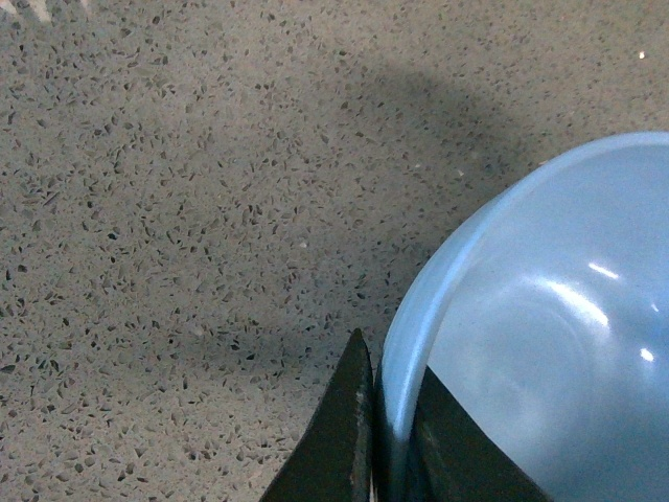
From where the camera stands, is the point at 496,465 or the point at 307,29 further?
the point at 307,29

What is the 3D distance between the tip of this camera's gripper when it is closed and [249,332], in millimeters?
52

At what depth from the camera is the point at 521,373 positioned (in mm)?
135

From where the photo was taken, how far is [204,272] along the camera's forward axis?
137 mm

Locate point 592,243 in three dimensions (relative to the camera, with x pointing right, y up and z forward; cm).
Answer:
(8.1, 0.4, 12.9)

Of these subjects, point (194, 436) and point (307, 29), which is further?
point (307, 29)

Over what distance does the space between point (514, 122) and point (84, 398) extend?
195 millimetres

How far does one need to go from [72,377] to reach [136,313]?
25 mm

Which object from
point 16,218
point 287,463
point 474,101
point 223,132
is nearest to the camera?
point 287,463

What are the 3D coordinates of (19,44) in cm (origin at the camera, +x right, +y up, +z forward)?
(-10.0, 6.8, 13.2)

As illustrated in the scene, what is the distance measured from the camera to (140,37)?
0.14 m

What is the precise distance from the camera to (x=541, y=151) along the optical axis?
0.610ft

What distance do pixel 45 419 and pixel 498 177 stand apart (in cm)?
18.2

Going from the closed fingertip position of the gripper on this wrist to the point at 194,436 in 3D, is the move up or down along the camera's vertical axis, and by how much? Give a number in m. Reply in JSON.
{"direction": "down", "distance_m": 0.034}

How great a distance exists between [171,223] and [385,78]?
10.1cm

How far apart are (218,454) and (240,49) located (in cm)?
14.0

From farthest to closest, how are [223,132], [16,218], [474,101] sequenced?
[474,101], [223,132], [16,218]

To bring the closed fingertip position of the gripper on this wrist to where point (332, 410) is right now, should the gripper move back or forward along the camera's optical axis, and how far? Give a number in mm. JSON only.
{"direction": "back", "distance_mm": 30}

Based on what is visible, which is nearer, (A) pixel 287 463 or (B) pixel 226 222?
(A) pixel 287 463

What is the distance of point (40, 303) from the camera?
4.82 inches

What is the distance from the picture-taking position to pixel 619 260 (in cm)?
13.2

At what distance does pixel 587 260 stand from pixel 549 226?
0.92 inches

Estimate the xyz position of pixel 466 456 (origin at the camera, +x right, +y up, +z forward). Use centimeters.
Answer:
(2.0, -3.0, 6.2)

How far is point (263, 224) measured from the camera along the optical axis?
0.476 ft

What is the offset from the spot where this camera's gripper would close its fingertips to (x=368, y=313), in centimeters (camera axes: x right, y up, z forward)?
(0.4, 0.1, 4.9)

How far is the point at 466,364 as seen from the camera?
0.422 feet

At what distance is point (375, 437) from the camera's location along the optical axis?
74mm
